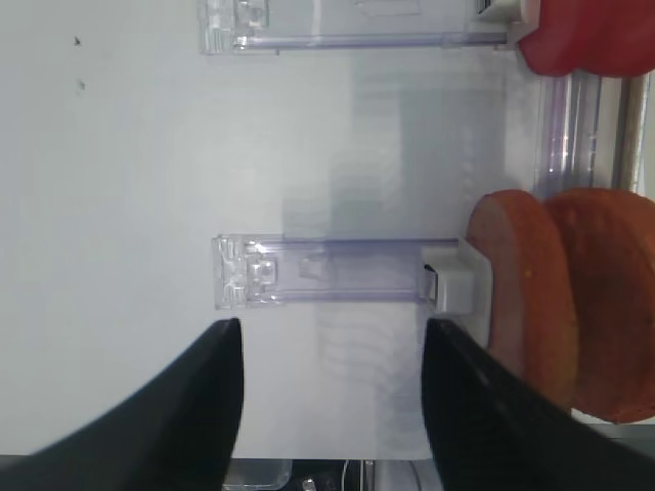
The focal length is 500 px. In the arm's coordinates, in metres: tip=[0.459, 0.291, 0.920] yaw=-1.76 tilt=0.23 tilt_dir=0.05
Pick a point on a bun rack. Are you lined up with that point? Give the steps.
Bun rack: pixel (328, 270)
Going straight down, the gripper lands at: (342, 235)
Gap right in the picture ~ -0.008 m
Gap up in the picture ~ -0.019 m
Picture right, in the arm's axes = (cos(yaw), sin(yaw)) = (cos(-1.76), sin(-1.76)) = (-0.188, -0.982)
Picture up, in the arm's axes = (-sin(yaw), cos(yaw)) = (0.982, -0.188)
Move = gap right * picture right + gap up * picture up = -0.008 * (-0.188, -0.982) + (-0.019) * (0.982, -0.188) = (-0.017, 0.011) m
Goal = tip + move = (0.459, 0.291) + (-0.017, 0.011) = (0.442, 0.302) m
Length of the move = sqrt((-0.017)**2 + 0.011**2) = 0.02025 m
Lined up (within 0.02 m)? 0.02025 >= 0.02, so no
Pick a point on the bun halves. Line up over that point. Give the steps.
Bun halves: pixel (557, 306)
Going straight down, the gripper lands at: (342, 235)
Gap right in the picture ~ 0.071 m
Gap up in the picture ~ -0.006 m
Picture right, in the arm's axes = (cos(yaw), sin(yaw)) = (cos(-1.76), sin(-1.76)) = (-0.188, -0.982)
Picture up, in the arm's axes = (-sin(yaw), cos(yaw)) = (0.982, -0.188)
Move = gap right * picture right + gap up * picture up = 0.071 * (-0.188, -0.982) + (-0.006) * (0.982, -0.188) = (-0.019, -0.069) m
Goal = tip + move = (0.459, 0.291) + (-0.019, -0.069) = (0.440, 0.222) m
Length of the move = sqrt((-0.019)**2 + (-0.069)**2) = 0.072 m
Lined up to begin with (within 0.02 m)? 0.072 >= 0.02, so no
